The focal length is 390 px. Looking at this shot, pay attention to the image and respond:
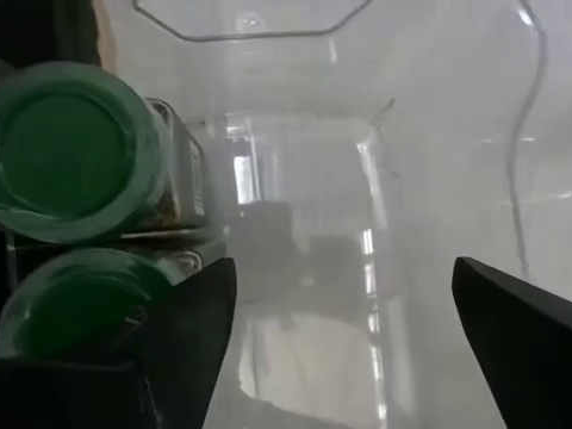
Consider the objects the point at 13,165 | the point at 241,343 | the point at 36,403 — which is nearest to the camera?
the point at 36,403

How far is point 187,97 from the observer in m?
0.21

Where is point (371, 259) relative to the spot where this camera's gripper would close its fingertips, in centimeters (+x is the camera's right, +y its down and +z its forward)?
(2.9, 0.7, 11.0)

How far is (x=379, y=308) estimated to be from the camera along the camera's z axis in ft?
0.71

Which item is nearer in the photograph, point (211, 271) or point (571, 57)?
point (211, 271)

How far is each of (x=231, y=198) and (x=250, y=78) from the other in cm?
6.7

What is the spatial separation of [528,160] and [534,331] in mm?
197

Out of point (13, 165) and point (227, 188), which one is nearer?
point (13, 165)

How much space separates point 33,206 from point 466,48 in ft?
0.78

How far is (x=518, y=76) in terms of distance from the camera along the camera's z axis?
0.23 meters

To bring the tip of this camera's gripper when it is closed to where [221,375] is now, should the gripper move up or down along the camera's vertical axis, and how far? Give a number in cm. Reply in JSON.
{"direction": "down", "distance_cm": 6.8}

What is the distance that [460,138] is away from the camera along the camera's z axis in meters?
0.23

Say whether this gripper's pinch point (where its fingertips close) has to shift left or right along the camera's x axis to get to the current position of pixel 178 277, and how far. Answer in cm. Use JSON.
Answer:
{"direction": "left", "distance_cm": 4.9}

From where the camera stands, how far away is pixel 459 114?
8.87 inches

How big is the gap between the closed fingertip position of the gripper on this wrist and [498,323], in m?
0.04

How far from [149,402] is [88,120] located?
6.6 centimetres

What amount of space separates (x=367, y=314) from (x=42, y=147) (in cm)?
17.6

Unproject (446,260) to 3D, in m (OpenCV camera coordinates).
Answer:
(0.096, 0.027, 0.224)

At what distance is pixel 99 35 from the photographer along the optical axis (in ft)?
0.69

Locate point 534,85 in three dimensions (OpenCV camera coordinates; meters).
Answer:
(0.156, -0.081, 0.229)

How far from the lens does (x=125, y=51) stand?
211 millimetres

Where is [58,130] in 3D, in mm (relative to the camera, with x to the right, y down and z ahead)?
(-53, -20, 94)

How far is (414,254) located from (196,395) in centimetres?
16.9

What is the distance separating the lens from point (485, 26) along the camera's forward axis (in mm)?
228

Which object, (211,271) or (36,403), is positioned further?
(211,271)

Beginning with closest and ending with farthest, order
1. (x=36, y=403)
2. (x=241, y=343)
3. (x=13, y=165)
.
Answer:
(x=36, y=403)
(x=13, y=165)
(x=241, y=343)

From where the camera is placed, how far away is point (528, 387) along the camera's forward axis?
73mm
